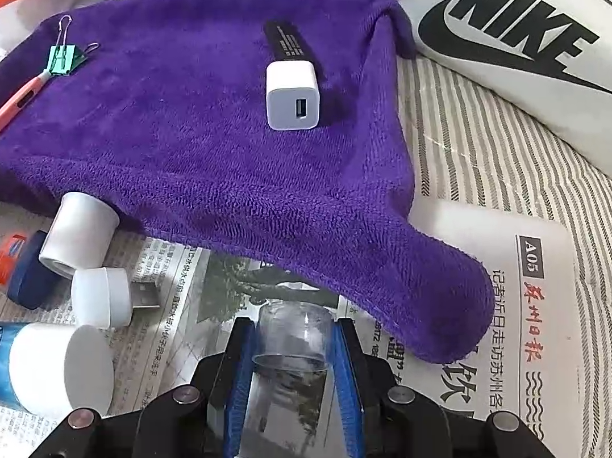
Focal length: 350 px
Teleop here, how wide is the small white cube-shaped charger so I can set the jaws? roughly 0.025 metres
What's the z-distance of the small white cube-shaped charger from the camera? roughly 0.161 metres
